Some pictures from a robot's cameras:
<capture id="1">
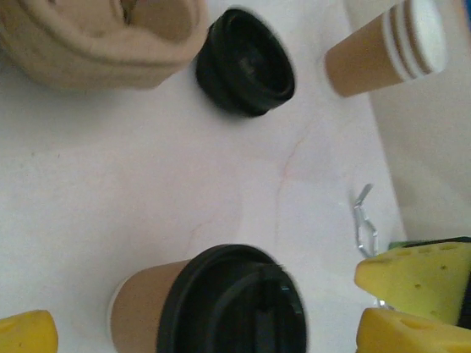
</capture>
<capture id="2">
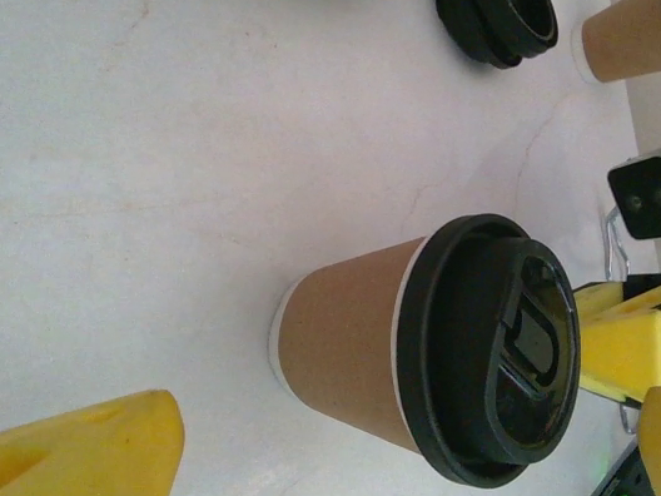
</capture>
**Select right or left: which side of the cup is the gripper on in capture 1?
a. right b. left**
b

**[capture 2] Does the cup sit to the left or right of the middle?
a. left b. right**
b

